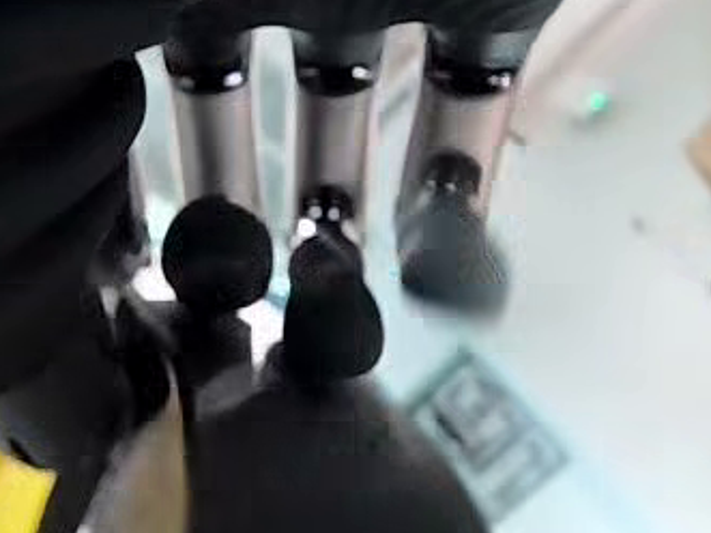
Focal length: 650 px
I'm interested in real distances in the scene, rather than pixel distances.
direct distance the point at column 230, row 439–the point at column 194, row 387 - 1 centimeter
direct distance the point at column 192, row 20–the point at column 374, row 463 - 7 centimeters
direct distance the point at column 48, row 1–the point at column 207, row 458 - 7 centimeters
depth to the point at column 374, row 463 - 9 centimeters
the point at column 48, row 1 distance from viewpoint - 5 centimeters
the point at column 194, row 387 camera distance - 9 centimeters
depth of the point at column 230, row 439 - 9 centimeters
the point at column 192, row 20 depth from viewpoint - 10 centimeters
